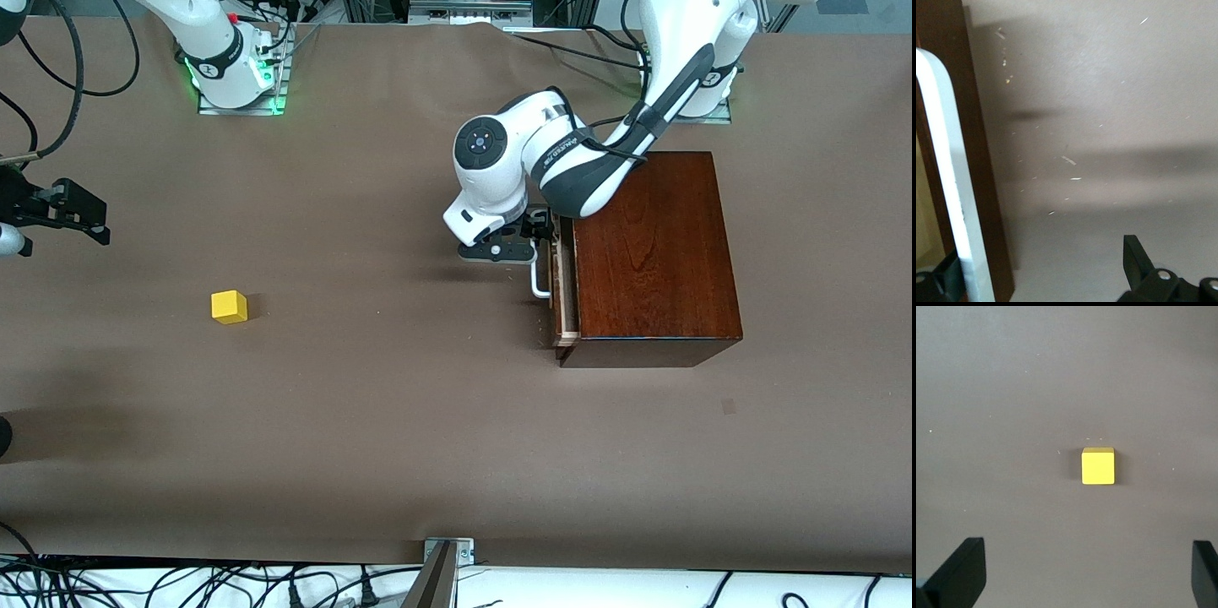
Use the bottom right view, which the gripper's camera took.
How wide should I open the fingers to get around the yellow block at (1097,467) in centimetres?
about 5.3 centimeters
